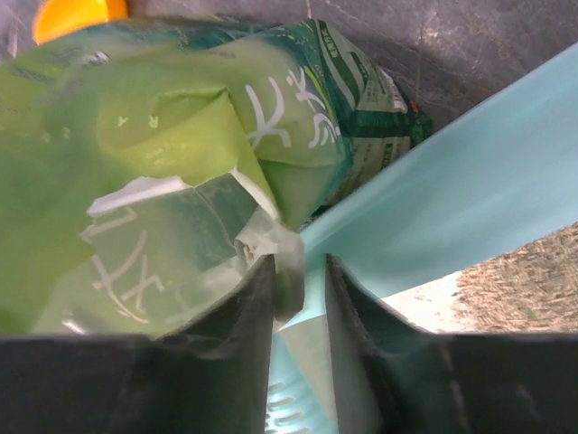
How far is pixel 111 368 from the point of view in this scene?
0.110ft

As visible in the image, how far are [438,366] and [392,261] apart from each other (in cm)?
11.0

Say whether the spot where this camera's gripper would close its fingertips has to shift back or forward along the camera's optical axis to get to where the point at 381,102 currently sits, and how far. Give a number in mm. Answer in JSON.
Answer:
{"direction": "forward", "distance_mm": 71}

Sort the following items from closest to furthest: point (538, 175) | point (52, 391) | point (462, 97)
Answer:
point (52, 391) → point (538, 175) → point (462, 97)

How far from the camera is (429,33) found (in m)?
0.249

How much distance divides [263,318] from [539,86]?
13.4 cm

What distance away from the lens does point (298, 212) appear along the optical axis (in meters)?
0.145

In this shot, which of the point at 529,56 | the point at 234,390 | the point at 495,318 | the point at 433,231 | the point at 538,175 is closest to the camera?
the point at 234,390

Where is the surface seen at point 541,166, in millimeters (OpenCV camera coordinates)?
(73, -14, 108)

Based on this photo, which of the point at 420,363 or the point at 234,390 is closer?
the point at 420,363

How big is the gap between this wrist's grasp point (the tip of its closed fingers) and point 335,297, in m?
0.044

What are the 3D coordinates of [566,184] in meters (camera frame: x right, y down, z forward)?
(0.075, -0.009, 0.101)

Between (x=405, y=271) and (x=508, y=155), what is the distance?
5.2 centimetres

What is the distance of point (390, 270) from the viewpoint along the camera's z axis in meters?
0.144

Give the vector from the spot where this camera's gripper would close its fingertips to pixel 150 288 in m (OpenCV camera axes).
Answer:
(-0.054, 0.008, -0.008)

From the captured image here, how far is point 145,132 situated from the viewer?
0.115 meters

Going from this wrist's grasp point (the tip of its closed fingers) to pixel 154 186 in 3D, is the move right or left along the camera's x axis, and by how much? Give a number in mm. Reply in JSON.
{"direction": "left", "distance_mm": 44}

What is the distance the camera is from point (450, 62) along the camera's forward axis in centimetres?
24.7

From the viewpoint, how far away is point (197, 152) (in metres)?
0.114

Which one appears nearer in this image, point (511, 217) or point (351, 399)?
point (351, 399)

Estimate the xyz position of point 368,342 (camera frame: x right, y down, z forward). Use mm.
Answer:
(14, 23, 70)

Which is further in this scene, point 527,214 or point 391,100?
point 391,100

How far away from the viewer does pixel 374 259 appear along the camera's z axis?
151 millimetres

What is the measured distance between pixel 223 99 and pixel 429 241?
0.082m

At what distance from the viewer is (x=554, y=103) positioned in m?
0.128

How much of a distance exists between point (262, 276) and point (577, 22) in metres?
0.226

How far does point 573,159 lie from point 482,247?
34 mm
